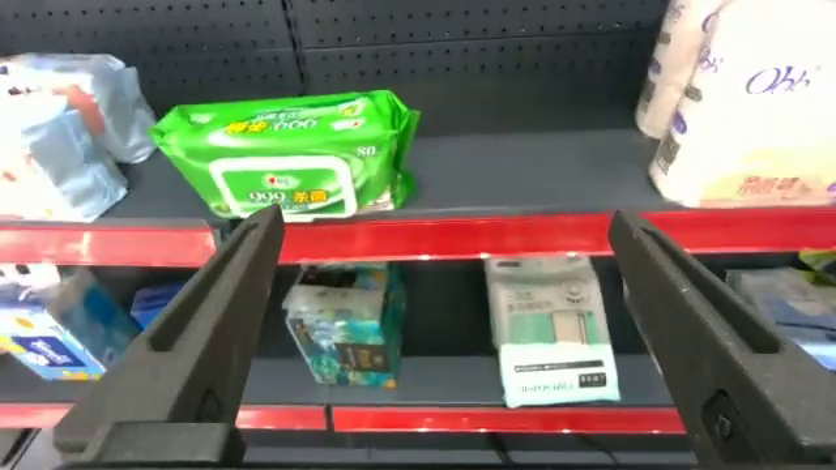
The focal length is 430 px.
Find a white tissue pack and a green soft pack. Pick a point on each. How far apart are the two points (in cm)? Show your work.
White tissue pack: at (544, 289), depth: about 69.0 cm
Green soft pack: at (306, 154), depth: about 34.2 cm
Offset across the image: about 32.2 cm
Depth offset = 69.0 - 34.2 = 34.8 cm
Straight-line distance = sqrt(offset across the image^2 + depth offset^2) = sqrt(32.2^2 + 34.8^2) = 47.4 cm
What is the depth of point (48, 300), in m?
0.62
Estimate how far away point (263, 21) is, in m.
0.57
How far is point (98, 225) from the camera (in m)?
0.41
